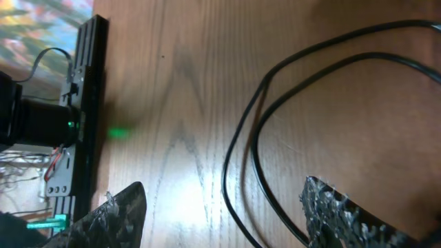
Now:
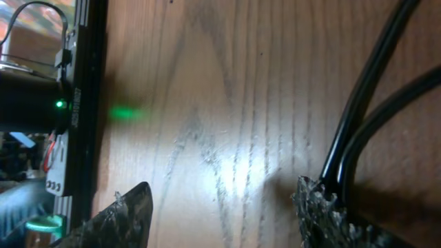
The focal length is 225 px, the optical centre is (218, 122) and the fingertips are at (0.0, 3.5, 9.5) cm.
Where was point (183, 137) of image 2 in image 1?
[173, 148]
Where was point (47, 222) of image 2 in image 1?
[48, 221]
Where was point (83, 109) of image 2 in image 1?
[86, 128]
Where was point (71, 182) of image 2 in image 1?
[75, 184]
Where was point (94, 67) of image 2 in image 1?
[94, 97]
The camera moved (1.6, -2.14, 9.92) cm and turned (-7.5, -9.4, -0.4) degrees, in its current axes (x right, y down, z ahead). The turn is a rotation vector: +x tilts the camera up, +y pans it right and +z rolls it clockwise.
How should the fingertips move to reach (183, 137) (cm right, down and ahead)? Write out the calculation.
In image 1: (173, 148)
Lens distortion: small
Without the rotation = (173, 148) rotated by (7.5, 9.4, 0.4) degrees = (211, 118)
Disparity in x = 211 - 183 = 28 px
Pixels from centre = 211 - 218 = -7 px
Depth = (focal length * move right - pixels from centre * move ahead) / disparity = (225 * 1.6 - (-7) * 9.92) / 28 = (360 - (-69.44)) / 28 = 429.44 / 28 = 15.3 cm
Right of the camera = (x - centre x) * depth / focal length = (183 - 218) * 15.3 / 225 = -2.4 cm
Down from the camera = (y - centre y) * depth / focal length = (137 - 122) * 15.3 / 225 = 1.0 cm
From the fingertips = (right, down, depth) - fingertips = (-2.4, 1.0, 15.3) - (0.0, 3.5, 9.5) = (-2.4, -2.5, 5.8) cm
Between the fingers? no
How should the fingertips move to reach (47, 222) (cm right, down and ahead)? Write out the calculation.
In image 1: (48, 221)
Lens distortion: small
Without the rotation = (48, 221) rotated by (7.5, 9.4, 0.4) degrees = (105, 179)
Disparity in x = 105 - 47 = 58 px
Pixels from centre = 105 - 218 = -113 px
Depth = (focal length * move right - pixels from centre * move ahead) / disparity = (225 * 1.6 - (-113) * 9.92) / 58 = (360 - (-1120.96)) / 58 = 1480.96 / 58 = 25.5 cm
Right of the camera: about -19.7 cm
Down from the camera: about 11.5 cm
From the fingertips = (right, down, depth) - fingertips = (-19.7, 11.5, 25.5) - (0.0, 3.5, 9.5) = (-19.7, 8.0, 16.0) cm
Between the fingers? no
